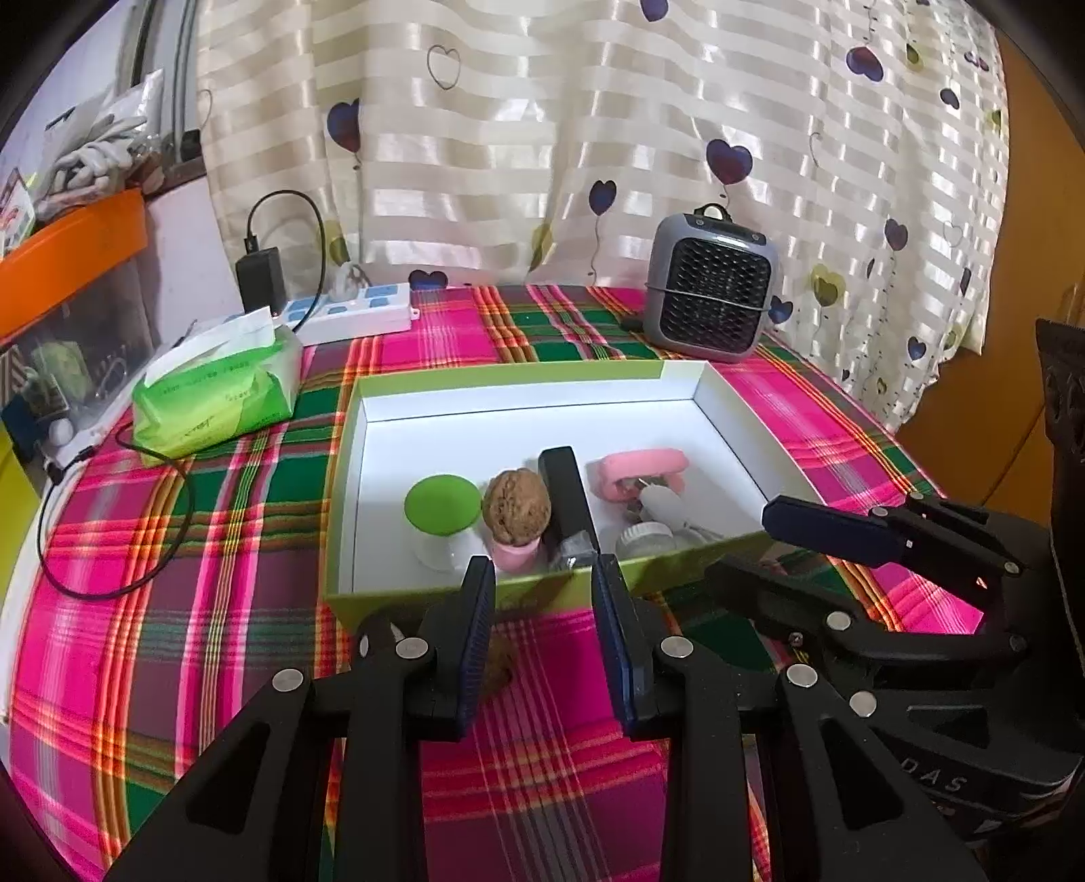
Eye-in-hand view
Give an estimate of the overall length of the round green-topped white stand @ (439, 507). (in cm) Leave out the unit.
4.4
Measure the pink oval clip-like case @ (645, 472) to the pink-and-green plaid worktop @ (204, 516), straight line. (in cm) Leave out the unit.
25.4
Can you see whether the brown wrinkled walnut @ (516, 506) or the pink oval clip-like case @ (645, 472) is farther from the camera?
pink oval clip-like case
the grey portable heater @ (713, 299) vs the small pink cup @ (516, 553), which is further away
grey portable heater
